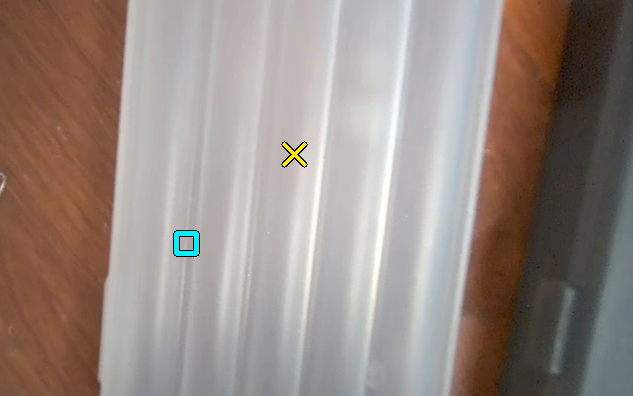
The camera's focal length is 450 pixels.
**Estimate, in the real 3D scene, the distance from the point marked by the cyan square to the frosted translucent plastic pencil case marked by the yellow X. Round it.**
roughly 3 centimeters

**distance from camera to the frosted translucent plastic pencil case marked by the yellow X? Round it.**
roughly 11 centimeters

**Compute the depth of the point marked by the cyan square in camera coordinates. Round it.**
roughly 11 centimeters

